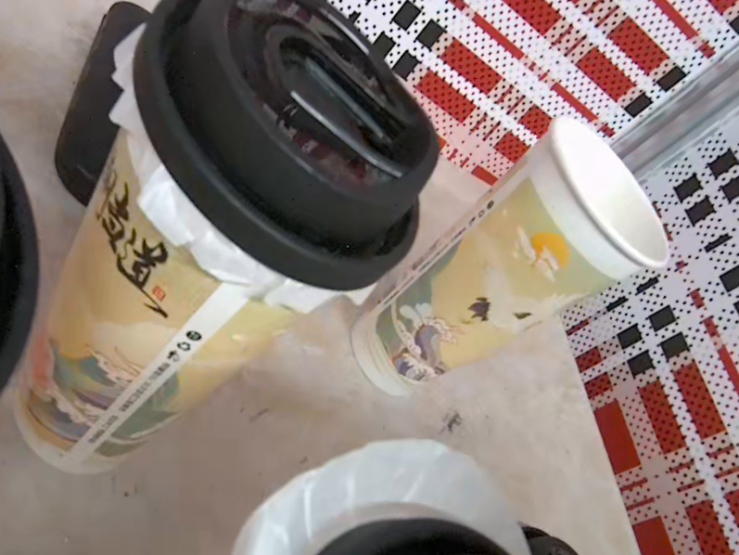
At what distance from the camera does point (642, 488) appear? Answer in centimetres.
54.7 cm
Work out how far point (77, 439) is from point (211, 364). Answer in centimetres.
7.9 cm
Depth ordering question: point (673, 196) in front of point (273, 151) relative to the camera? Yes or no?
no
Point (301, 253) or point (77, 439), farther from camera?
point (77, 439)
